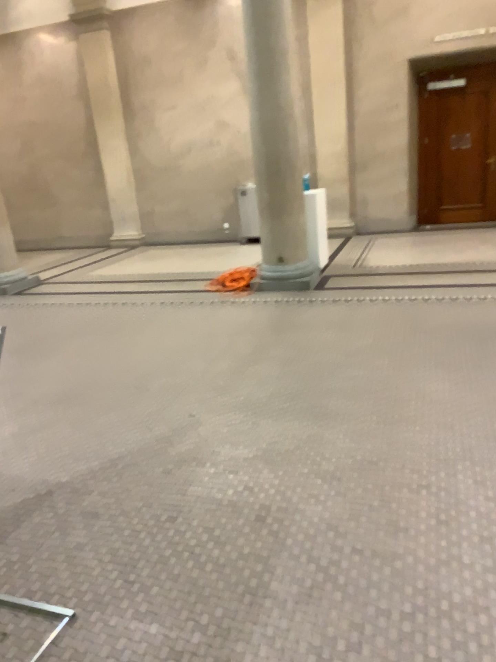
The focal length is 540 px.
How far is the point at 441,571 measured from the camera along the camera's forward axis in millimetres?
1966

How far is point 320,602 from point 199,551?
548 mm

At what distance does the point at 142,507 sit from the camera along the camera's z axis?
2.50 m

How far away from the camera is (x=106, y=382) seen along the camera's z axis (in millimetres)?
3980

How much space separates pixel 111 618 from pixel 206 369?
7.46 ft

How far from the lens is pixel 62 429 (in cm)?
334

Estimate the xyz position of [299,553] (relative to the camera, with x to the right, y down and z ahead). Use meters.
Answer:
(0.21, 0.90, 2.12)

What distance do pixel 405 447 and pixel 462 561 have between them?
0.81m

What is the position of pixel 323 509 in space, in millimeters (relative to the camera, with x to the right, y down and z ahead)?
(333, 813, 2365)

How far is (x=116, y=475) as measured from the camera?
9.12ft

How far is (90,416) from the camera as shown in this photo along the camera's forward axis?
11.4 ft

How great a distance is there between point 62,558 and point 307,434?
139 centimetres

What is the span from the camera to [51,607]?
196 centimetres

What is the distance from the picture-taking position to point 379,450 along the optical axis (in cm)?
277

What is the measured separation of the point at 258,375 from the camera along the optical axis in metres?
3.88

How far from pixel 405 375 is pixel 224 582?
2.06 metres

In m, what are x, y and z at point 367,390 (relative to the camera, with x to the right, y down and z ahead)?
(0.77, 0.43, 3.45)

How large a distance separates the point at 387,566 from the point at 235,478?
2.88 feet
